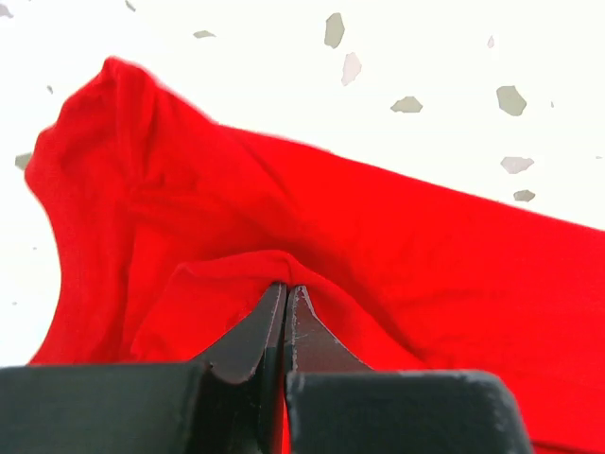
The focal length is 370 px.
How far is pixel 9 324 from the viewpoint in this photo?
9.67 inches

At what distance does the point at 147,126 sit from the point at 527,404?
11.54 inches

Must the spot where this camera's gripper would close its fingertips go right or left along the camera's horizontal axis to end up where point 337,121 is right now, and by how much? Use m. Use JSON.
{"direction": "right", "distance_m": 0.025}

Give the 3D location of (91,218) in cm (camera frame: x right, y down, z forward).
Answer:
(-13.3, -0.7, 22.3)

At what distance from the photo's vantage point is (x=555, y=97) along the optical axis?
0.217 m

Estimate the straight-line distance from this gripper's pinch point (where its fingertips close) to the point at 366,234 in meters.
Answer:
0.094

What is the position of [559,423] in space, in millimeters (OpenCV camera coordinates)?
(164, 126, 238)

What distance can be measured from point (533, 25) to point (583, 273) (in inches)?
6.07

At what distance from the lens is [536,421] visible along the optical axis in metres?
0.238

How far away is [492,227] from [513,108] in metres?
0.072

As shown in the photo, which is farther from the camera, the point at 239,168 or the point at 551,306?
the point at 551,306

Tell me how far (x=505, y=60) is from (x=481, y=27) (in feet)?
0.076

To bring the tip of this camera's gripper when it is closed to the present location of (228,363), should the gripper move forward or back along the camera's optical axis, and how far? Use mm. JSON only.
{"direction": "back", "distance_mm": 75}

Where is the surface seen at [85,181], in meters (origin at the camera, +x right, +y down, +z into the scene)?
(-0.134, -0.029, 0.219)

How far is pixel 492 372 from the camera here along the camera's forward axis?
23.7 centimetres

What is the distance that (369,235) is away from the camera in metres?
0.229

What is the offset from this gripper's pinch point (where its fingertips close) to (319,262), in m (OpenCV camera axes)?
(0.015, -0.005, 0.078)

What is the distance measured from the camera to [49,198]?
0.219 metres

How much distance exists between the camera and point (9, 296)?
0.242 meters

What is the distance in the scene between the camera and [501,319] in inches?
9.24

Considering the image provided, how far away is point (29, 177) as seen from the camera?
0.216m

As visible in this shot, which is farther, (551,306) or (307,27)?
(551,306)

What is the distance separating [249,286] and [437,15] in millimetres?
189

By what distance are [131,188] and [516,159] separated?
23.3 cm
